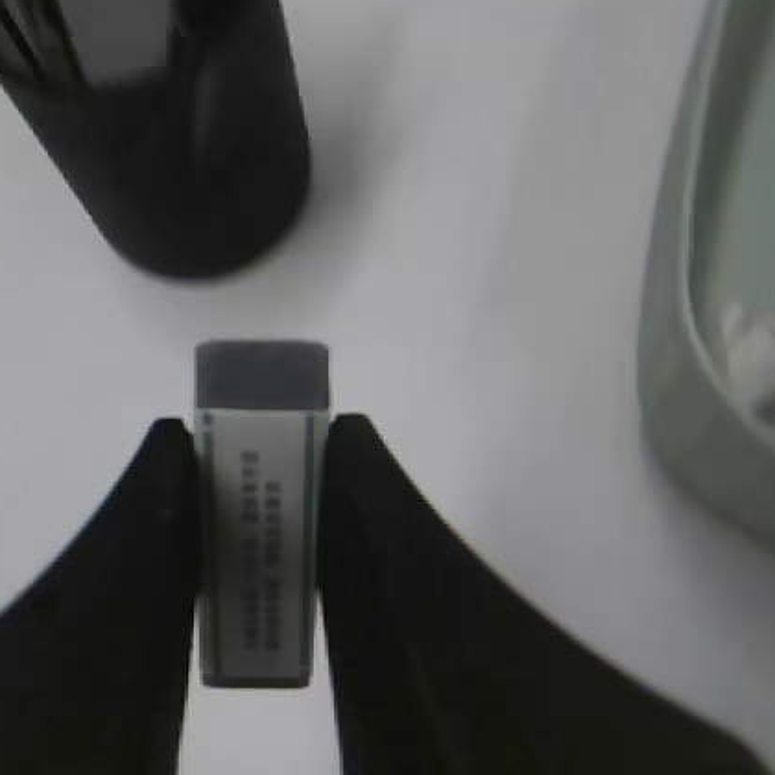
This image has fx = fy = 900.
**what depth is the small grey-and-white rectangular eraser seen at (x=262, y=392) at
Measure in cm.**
10.1

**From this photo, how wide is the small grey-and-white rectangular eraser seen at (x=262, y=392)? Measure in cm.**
1.3

